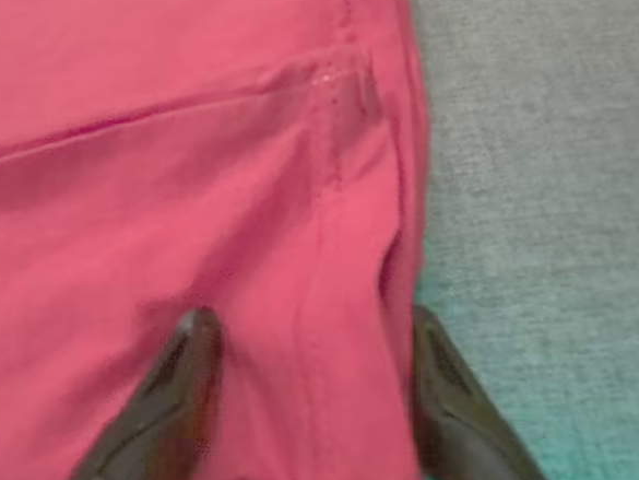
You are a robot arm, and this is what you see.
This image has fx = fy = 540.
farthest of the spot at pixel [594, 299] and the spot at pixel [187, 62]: the spot at pixel [187, 62]
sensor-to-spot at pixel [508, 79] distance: 13.1 centimetres
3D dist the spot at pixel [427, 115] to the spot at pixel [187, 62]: 7.0 centimetres
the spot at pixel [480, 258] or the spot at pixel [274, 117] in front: the spot at pixel [480, 258]
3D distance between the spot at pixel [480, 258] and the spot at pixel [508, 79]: 5.0 centimetres
